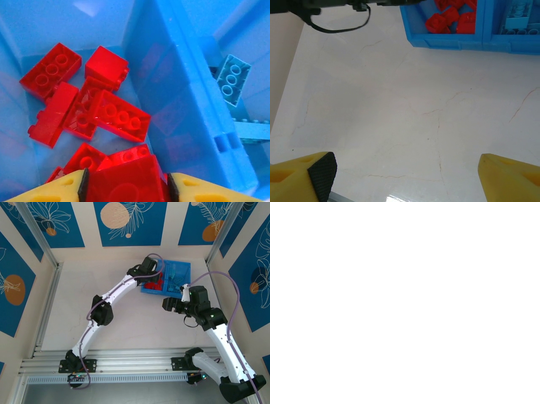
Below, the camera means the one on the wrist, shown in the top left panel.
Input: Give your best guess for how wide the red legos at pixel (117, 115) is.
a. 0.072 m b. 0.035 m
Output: b.
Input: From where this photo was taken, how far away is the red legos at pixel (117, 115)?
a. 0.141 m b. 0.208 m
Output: b.
